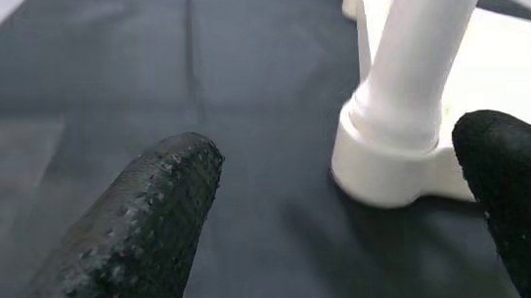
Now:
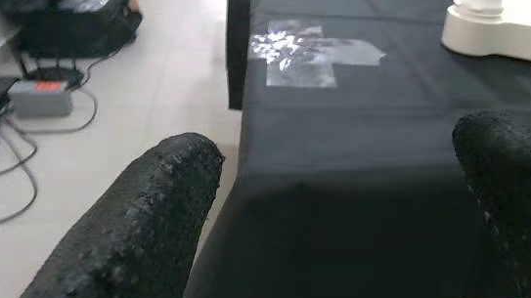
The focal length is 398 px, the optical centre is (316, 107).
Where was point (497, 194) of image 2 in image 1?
on the gripper
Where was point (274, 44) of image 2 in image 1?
out of view
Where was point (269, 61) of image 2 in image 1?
out of view
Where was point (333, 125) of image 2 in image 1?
out of view
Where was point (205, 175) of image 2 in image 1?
on the gripper
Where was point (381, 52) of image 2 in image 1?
hidden
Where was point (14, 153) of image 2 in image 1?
out of view
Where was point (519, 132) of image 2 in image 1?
on the gripper
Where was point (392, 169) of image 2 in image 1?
out of view
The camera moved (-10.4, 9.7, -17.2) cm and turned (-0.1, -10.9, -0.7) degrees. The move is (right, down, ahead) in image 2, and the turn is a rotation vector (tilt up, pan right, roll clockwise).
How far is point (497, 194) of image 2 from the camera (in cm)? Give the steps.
In image 1: it moves with the camera, so can't triangulate
Estimated depth ≈ 8.2 cm
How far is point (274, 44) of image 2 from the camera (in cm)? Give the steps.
In image 1: out of view, so can't triangulate
Estimated depth ≈ 37.6 cm
